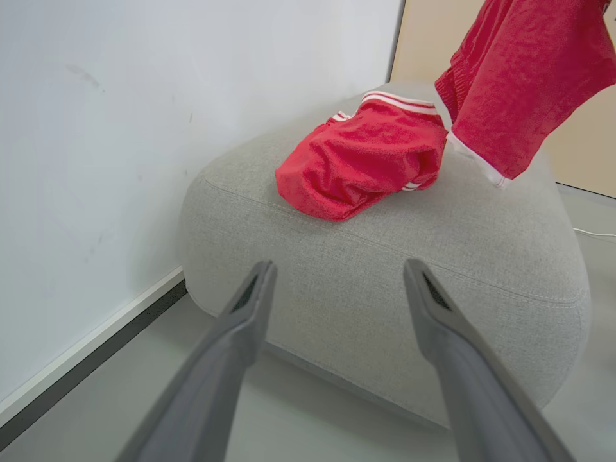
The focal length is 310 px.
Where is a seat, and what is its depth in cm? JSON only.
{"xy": [383, 289], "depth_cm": 35.4}
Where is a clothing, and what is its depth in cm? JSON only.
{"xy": [362, 161], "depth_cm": 34.3}
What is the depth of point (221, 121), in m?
0.614
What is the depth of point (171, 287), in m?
0.621
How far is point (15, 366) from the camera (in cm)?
39.7
